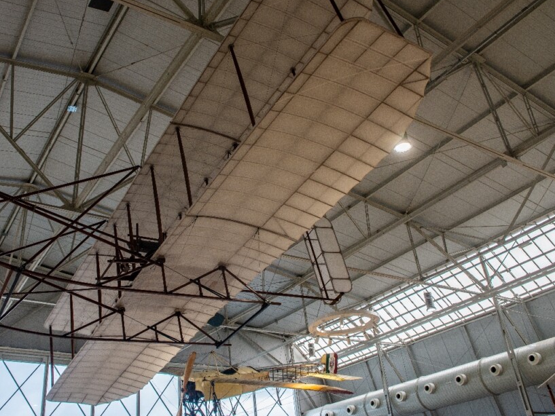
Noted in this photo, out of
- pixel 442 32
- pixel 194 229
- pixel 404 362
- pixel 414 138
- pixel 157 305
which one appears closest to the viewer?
pixel 194 229

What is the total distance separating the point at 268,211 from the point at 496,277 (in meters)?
22.2

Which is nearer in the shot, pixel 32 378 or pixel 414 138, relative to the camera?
pixel 414 138

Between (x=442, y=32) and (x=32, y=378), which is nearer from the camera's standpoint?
(x=442, y=32)

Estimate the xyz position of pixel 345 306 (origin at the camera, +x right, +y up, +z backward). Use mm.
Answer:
(4355, -6397, -33025)

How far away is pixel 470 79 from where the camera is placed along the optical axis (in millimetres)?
16400

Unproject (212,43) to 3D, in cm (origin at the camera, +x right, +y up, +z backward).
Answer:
(-189, 479, -1417)

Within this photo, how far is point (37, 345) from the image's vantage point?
83.8 ft

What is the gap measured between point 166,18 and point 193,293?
6.06 metres

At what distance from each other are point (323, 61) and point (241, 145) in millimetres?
1837

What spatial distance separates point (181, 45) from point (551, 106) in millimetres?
12464

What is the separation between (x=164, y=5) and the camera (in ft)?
43.6

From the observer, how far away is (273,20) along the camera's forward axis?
23.5ft

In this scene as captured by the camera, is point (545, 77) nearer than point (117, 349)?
No

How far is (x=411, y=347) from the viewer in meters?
33.1

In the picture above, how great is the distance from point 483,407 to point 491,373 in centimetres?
488

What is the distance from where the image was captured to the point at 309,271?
92.2 ft

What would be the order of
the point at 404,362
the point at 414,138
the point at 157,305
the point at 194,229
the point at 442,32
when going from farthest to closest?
the point at 404,362 → the point at 414,138 → the point at 442,32 → the point at 157,305 → the point at 194,229

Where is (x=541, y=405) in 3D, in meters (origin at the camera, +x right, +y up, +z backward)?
(12.93, -9.72, -26.01)

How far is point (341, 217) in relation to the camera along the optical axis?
2394 centimetres

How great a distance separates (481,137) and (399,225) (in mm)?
6417

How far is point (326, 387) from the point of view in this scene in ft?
73.2

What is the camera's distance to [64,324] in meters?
13.2
